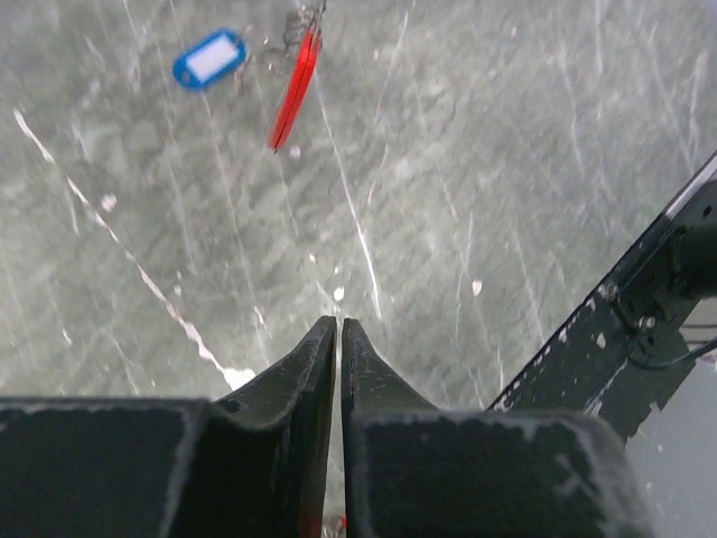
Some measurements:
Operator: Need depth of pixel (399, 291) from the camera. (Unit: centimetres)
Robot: 29.8 cm.
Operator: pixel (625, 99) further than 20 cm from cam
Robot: Yes.
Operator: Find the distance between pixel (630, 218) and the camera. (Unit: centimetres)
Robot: 38.9 cm.
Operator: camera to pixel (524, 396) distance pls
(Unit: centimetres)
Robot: 32.7 cm.
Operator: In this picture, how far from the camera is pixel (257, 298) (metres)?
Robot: 0.263 m.
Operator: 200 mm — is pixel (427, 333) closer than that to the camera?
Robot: No.
